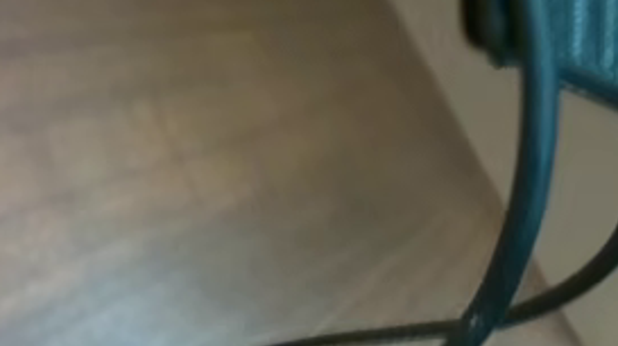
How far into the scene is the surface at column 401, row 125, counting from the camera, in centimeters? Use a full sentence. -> From the lens, the surface at column 401, row 125 is about 82.5 centimeters away.
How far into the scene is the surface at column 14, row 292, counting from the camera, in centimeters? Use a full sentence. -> From the lens, the surface at column 14, row 292 is about 42.8 centimeters away.
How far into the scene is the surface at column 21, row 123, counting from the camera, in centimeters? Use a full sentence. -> From the lens, the surface at column 21, row 123 is about 47.9 centimeters away.
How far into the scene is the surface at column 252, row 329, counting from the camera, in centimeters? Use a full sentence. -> From the lens, the surface at column 252, row 329 is about 54.0 centimeters away.
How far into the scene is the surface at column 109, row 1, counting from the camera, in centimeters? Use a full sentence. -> From the lens, the surface at column 109, row 1 is about 57.9 centimeters away.
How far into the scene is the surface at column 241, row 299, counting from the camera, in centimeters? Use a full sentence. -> From the lens, the surface at column 241, row 299 is about 54.5 centimeters away.
